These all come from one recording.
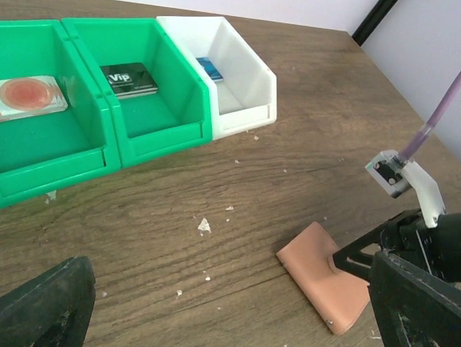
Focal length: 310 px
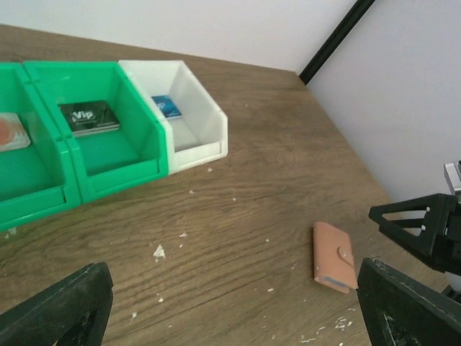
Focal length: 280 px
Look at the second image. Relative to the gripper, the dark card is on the left.
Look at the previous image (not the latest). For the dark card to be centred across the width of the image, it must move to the right.
